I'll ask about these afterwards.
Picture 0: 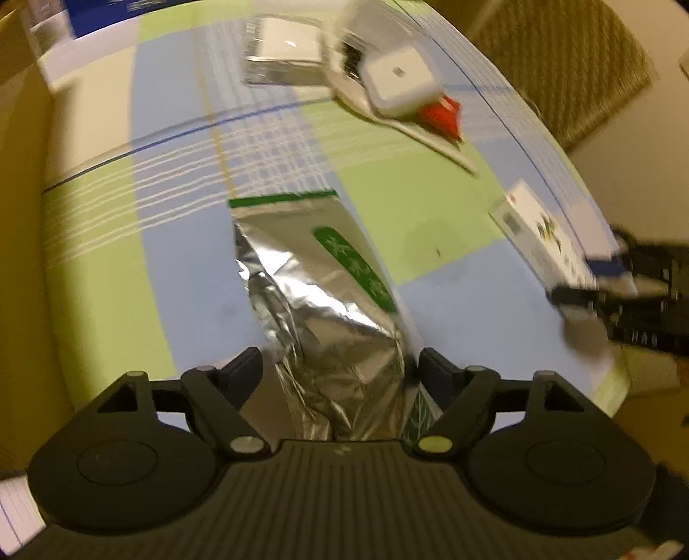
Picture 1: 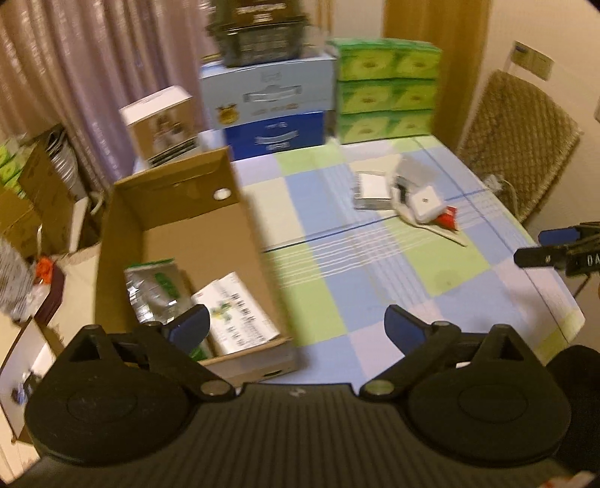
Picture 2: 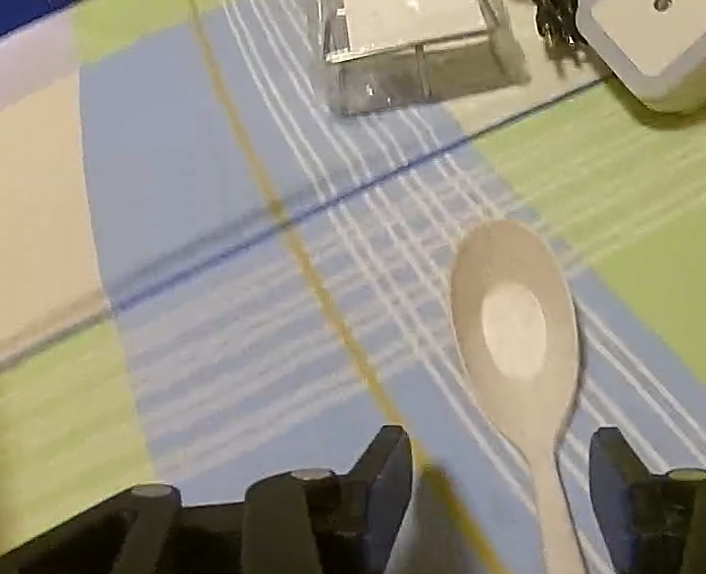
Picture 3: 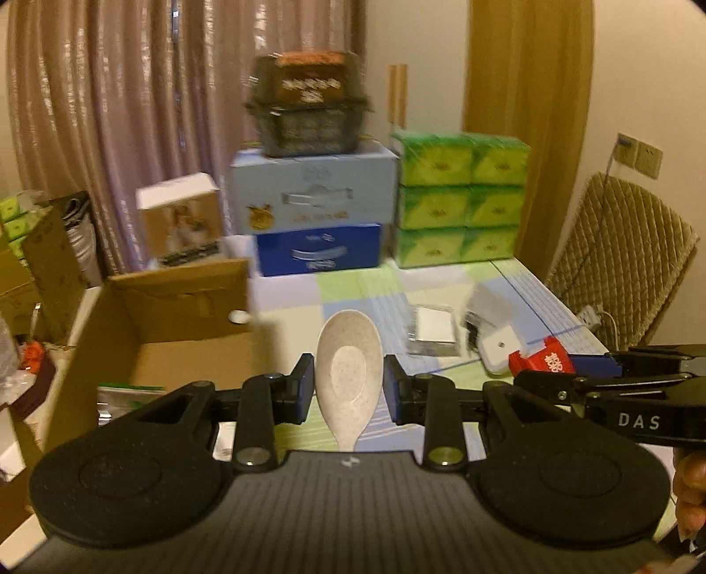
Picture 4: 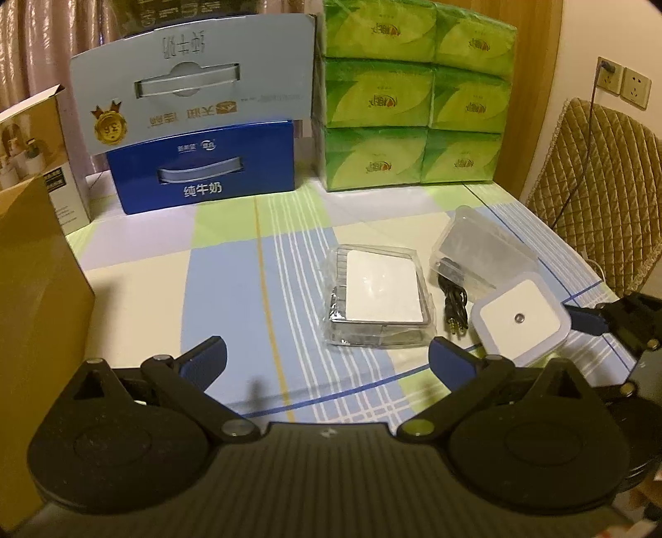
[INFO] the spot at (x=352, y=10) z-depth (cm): 24.1
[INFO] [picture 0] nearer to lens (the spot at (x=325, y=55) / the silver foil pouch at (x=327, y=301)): silver foil pouch at (x=327, y=301)
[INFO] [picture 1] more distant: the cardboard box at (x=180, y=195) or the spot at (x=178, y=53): spot at (x=178, y=53)
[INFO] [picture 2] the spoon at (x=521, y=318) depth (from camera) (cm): 20.8
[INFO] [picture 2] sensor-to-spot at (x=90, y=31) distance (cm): 39.5
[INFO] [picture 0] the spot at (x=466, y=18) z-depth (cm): 69.2
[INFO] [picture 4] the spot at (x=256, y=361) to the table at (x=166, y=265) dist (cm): 14.2
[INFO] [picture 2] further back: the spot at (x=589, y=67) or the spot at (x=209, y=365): spot at (x=589, y=67)
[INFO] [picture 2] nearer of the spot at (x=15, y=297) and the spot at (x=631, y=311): spot at (x=631, y=311)
